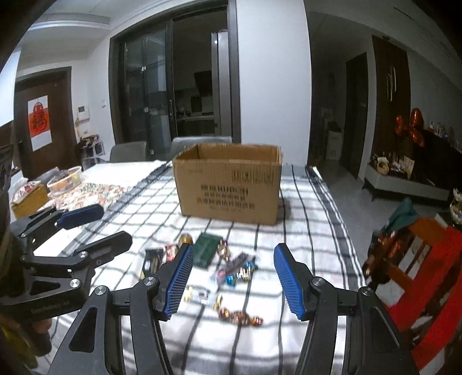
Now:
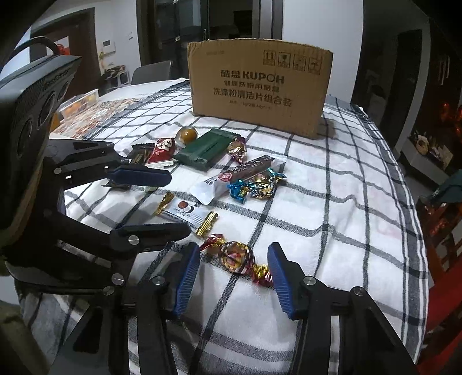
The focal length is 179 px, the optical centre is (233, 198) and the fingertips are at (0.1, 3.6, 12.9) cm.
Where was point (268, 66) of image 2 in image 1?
[235, 182]
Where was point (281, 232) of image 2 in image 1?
[259, 299]
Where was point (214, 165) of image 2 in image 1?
[211, 262]
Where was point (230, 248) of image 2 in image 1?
[233, 313]
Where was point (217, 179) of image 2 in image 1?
[217, 276]
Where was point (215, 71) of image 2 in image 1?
[196, 185]
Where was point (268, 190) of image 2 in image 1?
[248, 277]
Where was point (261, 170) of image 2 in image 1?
[241, 264]
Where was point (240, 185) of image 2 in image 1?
[231, 277]
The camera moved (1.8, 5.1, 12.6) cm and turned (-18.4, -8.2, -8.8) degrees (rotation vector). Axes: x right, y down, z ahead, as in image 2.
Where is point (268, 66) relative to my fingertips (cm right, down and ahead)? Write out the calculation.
Match in image 1: (235, 182)
Lens distortion: too large to triangulate
Depth by eye: about 19.9 cm
Right of the camera: about 4.9 cm
Down from the camera: about -18.9 cm
Offset = (right, down, depth) - fingertips = (4.9, -18.9, 19.9) - (0.1, 3.6, 12.9) = (4.8, -22.5, 7.0) cm
Between the fingers? no
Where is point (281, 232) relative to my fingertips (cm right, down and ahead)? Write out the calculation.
Match in image 1: (259, 299)
Lens distortion: large, but it has little effect on this depth
With the camera's turn undone = (259, 299) rotated by (18.4, 8.2, 8.8) degrees = (271, 239)
Shift in x = 271 - 281 = -10 px
Pixels from centre = 271 - 233 = 38 px
Depth = (focal length * move right - pixels from centre * move ahead) / shift = (179 * 1.8 - 38 * 12.6) / (-10) = (322.2 - 478.8) / (-10) = -156.6 / (-10) = 15.7 cm
Right of the camera: about 4.4 cm
Down from the camera: about 3.1 cm
Offset = (right, down, depth) - fingertips = (4.4, 3.1, 15.7) - (0.1, 3.6, 12.9) = (4.3, -0.5, 2.8) cm
Between the fingers? no
